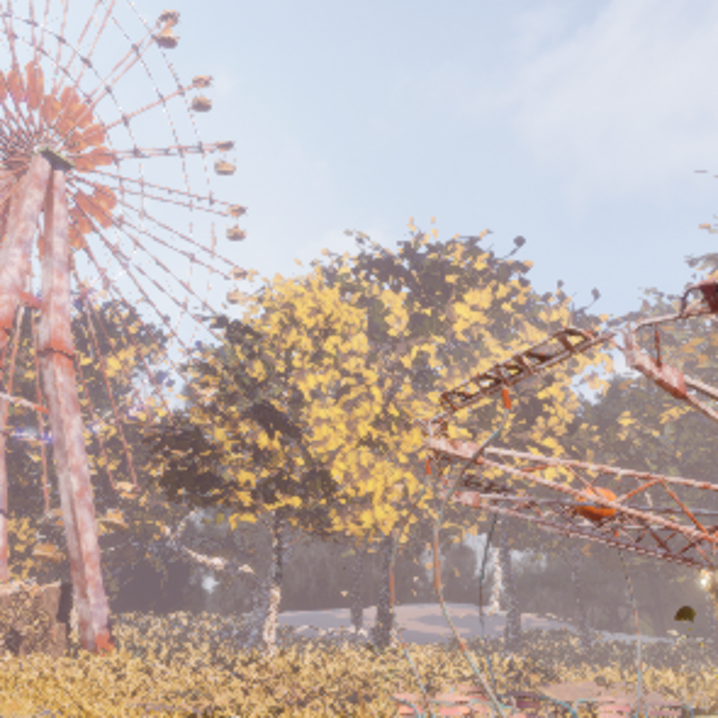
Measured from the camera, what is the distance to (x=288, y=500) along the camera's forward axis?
36202 millimetres

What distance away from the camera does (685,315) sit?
4.84 meters

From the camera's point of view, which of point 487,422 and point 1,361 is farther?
point 487,422

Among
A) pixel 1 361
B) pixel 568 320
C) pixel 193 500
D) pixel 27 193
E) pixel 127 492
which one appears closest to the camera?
pixel 193 500

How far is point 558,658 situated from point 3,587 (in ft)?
163

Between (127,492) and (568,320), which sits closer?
(127,492)

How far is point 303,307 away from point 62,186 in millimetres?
16882

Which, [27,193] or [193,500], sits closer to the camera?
[193,500]

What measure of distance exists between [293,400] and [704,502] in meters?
42.7

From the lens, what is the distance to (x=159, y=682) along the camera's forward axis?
1326 inches

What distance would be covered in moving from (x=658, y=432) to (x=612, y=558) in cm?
1440

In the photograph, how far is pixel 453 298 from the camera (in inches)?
2208

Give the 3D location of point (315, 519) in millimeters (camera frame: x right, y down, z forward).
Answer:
(-2555, 8172, 41441)

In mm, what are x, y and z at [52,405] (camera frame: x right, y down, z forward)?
(-16497, 2397, 40081)

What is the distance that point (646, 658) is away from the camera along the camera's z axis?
74363 mm

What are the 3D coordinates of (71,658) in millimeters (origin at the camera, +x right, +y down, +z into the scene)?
(-15120, 15425, 40277)

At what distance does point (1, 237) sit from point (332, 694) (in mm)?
29341

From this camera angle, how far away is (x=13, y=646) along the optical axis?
41.6m

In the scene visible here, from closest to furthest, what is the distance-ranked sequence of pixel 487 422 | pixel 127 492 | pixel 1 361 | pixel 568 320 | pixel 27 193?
pixel 27 193, pixel 1 361, pixel 127 492, pixel 487 422, pixel 568 320

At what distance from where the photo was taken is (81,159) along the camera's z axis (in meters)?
49.2

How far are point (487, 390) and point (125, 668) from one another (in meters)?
34.9

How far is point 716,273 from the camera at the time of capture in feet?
240

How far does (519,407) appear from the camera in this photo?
55604 mm
